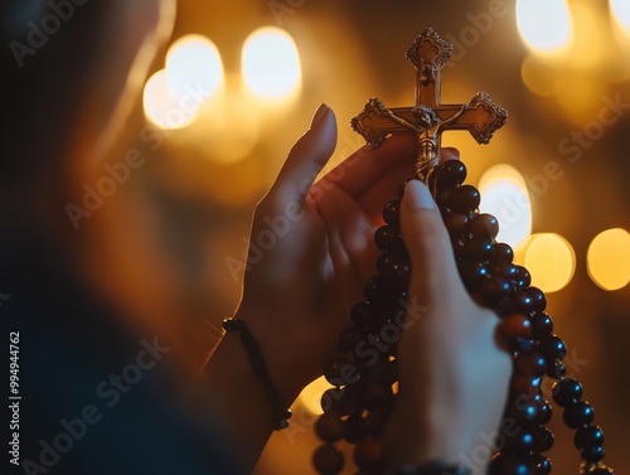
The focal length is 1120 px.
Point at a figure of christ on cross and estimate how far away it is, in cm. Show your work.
Position in the image: (426, 134)
Edge pixels: (423, 177), (426, 106)
Size in pixels = √((426 − 423)² + (177 − 106)²) = 71 px
Actual size ≈ 3.1 cm
Distance from the camera = focal length × actual size ÷ size in pixels = 1120 × 3.1 ÷ 71 = 48.9 cm
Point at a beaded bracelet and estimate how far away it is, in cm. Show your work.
Position in the image: (260, 371)
Edge pixels: (234, 319), (287, 426)
Size in pixels = √((287 − 234)² + (426 − 319)²) = 119 px
Actual size ≈ 5.4 cm
Distance from the camera = focal length × actual size ÷ size in pixels = 1120 × 5.4 ÷ 119 = 50.8 cm
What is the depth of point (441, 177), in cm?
46.4
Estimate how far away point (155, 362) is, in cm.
60.9
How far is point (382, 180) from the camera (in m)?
0.518
